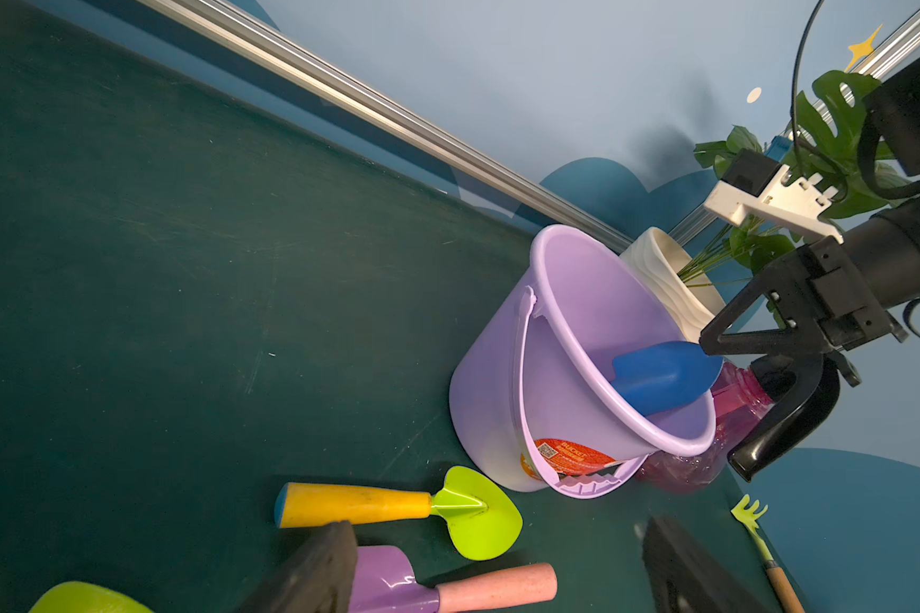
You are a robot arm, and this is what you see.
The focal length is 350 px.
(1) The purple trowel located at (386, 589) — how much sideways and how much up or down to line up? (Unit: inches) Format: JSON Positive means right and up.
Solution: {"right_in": -3.0, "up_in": -6.6}
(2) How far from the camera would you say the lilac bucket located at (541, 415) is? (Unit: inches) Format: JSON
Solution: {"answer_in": 9.9}
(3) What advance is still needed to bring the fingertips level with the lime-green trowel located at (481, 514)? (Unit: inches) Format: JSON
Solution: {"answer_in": 5.2}
